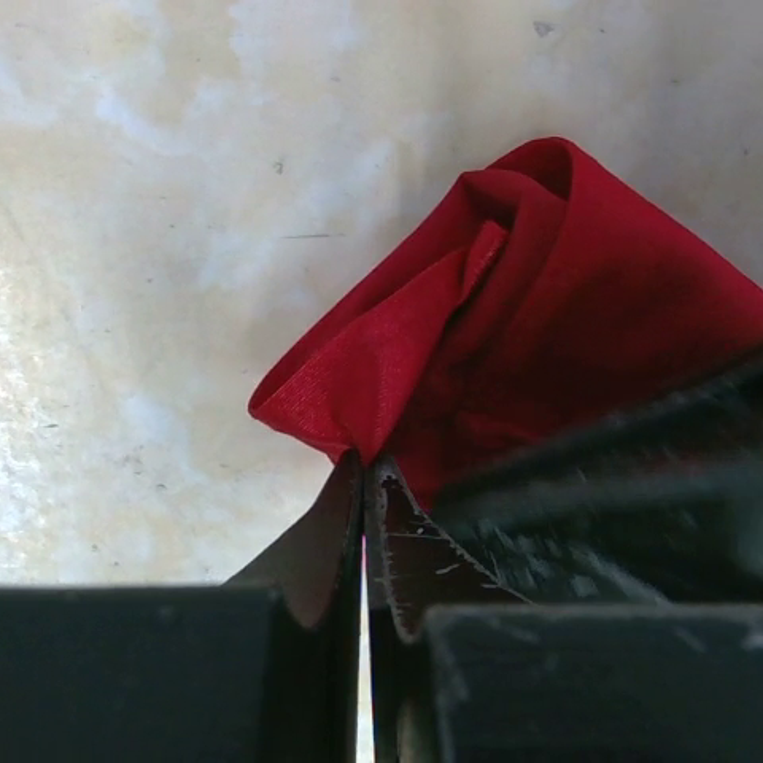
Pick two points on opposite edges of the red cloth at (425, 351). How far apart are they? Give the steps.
Physical size ≈ 9.7 cm
Edge pixels: (272, 426), (680, 227)
Size in the image = √((680 − 272)² + (426 − 227)²) = 454 px
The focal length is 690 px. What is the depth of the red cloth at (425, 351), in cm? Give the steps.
Depth = focal length × physical size / size in the image = 690 × 9.7 / 454 = 14.7 cm
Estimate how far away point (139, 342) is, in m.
0.156
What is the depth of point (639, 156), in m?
0.156
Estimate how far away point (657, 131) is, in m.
0.155
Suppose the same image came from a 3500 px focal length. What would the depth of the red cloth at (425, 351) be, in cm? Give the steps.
Depth = focal length × physical size / size in the image = 3500 × 9.7 / 454 = 74.8 cm
